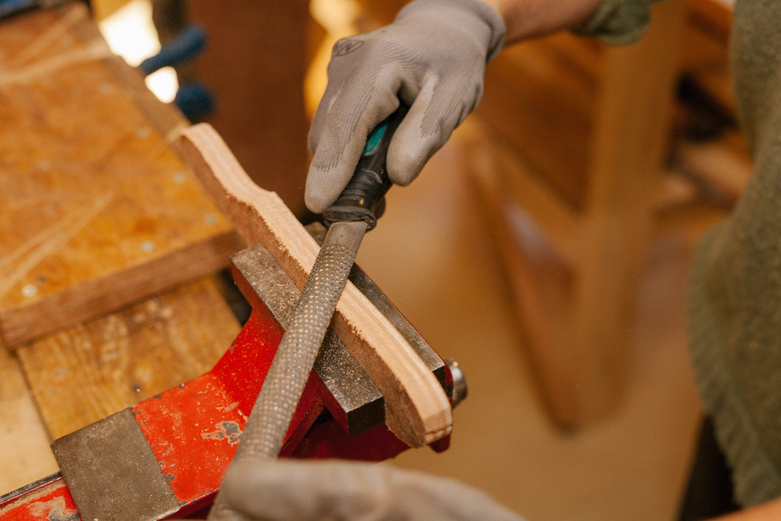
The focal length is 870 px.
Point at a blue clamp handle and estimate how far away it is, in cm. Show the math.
Location: (176, 50)
Opposite edges: (142, 72), (205, 31)
Size in the image = √((205 − 142)² + (72 − 31)²) = 75 px
Real size ≈ 9.5 cm
Distance from the camera = focal length × real size / size in the image = 870 × 9.5 / 75 = 110.2 cm
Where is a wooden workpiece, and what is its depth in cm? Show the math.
Location: (352, 308)
Opposite edges: (188, 130), (446, 433)
Size in the image = √((446 − 188)² + (433 − 130)²) = 398 px
Real size ≈ 28.0 cm
Distance from the camera = focal length × real size / size in the image = 870 × 28.0 / 398 = 61.2 cm
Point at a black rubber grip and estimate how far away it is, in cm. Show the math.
Location: (368, 178)
Opposite edges: (347, 222), (402, 102)
Size in the image = √((402 − 347)² + (222 − 102)²) = 132 px
Real size ≈ 10.8 cm
Distance from the camera = focal length × real size / size in the image = 870 × 10.8 / 132 = 71.2 cm
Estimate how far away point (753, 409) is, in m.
0.892
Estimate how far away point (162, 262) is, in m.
0.814
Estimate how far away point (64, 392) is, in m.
0.739
